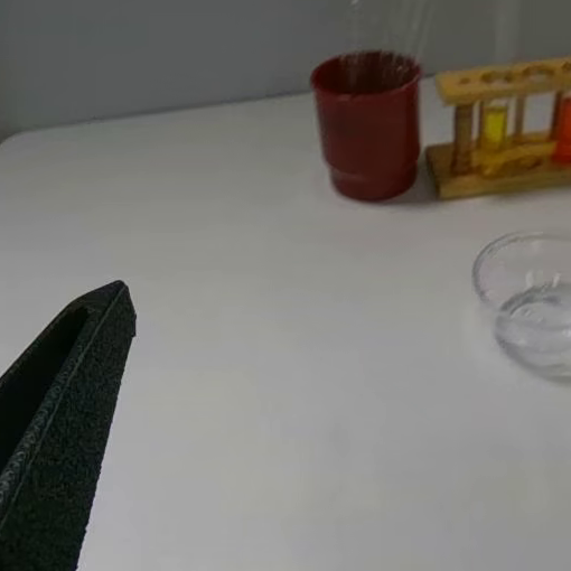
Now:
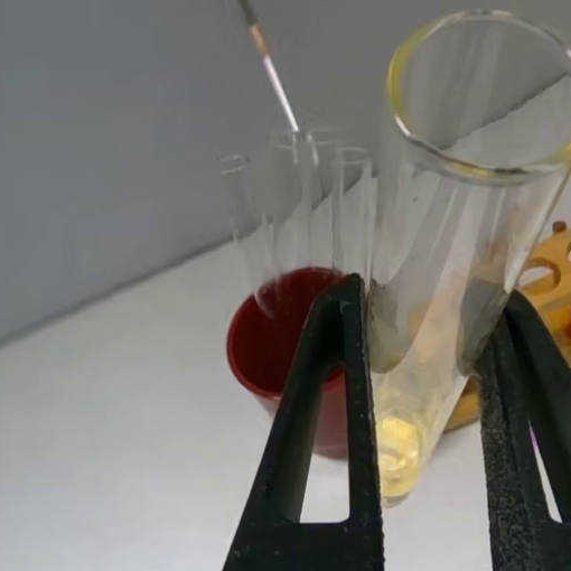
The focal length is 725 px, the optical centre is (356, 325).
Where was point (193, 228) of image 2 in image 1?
[295, 67]
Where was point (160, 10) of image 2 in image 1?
out of view
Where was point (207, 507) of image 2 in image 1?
[251, 216]
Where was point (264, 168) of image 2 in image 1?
[362, 32]
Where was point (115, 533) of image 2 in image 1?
[176, 220]
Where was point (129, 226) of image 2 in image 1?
[251, 45]
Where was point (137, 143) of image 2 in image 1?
out of view
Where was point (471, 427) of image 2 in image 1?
[465, 202]
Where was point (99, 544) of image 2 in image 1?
[161, 224]
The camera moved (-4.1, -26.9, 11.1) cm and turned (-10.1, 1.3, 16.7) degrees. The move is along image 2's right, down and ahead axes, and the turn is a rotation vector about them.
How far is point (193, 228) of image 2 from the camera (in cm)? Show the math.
Match in image 1: (295, 67)
Lens distortion: small
Without the rotation = (295, 67) rotated by (10.1, -1.3, -16.7) degrees = (176, -53)
Parallax in y = -53 - 228 = -281 px
Pixels from centre = -53 - 325 = -378 px
Depth = (focal length * move down - pixels from centre * move ahead) / parallax = (725 * (-26.9) - (-378) * 11.1) / (-281) = (-19502.5 - (-4195.8)) / (-281) = -15306.7 / (-281) = 54.5 cm
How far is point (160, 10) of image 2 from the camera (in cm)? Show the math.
Match in image 1: out of view, so can't triangulate
Depth ~ 41.3 cm
